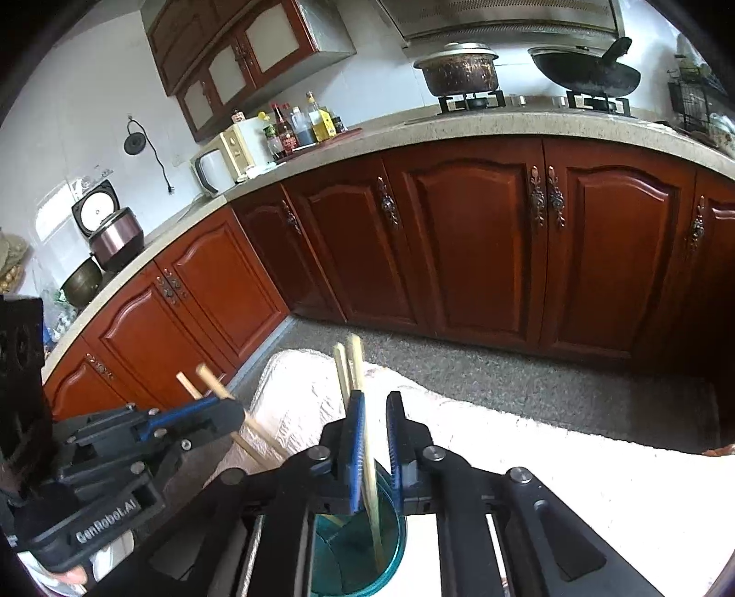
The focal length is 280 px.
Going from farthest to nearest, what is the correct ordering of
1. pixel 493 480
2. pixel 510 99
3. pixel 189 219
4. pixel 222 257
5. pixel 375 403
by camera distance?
pixel 222 257
pixel 189 219
pixel 510 99
pixel 375 403
pixel 493 480

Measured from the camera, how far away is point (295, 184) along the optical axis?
82.9 cm

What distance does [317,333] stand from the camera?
138.2 centimetres

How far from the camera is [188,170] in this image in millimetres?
1252

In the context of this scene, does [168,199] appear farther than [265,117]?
Yes

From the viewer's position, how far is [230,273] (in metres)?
1.140

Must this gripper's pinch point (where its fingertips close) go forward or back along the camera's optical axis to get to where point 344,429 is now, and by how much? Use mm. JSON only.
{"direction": "back", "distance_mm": 33}

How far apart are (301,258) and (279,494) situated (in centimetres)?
111.0

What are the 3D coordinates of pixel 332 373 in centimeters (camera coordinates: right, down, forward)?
(-5.1, 6.4, 36.0)

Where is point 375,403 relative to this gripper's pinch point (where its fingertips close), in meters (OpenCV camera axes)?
(0.003, 0.052, 0.178)

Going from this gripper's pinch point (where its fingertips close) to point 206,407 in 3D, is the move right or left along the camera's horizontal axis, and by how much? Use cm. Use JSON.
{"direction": "left", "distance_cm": 8.5}

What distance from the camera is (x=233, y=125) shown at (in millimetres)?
956

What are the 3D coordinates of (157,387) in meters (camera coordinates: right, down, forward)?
(-0.892, 0.265, 0.904)

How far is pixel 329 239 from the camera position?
0.950 metres

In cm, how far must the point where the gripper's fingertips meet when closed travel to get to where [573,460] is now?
20.7

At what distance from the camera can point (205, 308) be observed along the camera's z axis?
1062 mm

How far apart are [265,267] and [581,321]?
1317 mm

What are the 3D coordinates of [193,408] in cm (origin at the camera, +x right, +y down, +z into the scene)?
(-9.2, 4.3, 12.0)

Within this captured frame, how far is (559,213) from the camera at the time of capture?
50.3 centimetres

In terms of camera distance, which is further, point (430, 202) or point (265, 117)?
point (265, 117)

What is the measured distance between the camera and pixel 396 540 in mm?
143

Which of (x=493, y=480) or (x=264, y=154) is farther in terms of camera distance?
(x=264, y=154)

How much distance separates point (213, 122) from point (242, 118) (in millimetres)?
271

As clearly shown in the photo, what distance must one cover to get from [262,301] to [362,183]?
83.9 centimetres

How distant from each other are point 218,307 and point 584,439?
1.287 m

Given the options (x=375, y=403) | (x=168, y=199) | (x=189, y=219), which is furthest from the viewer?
(x=168, y=199)

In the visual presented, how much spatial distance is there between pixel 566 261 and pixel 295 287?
109.7 cm
